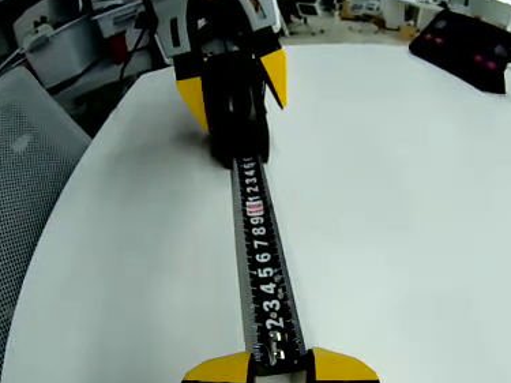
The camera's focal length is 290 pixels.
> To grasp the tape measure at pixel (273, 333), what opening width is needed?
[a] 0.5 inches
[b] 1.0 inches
[b]
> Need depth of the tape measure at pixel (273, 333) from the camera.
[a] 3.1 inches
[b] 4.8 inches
[b]
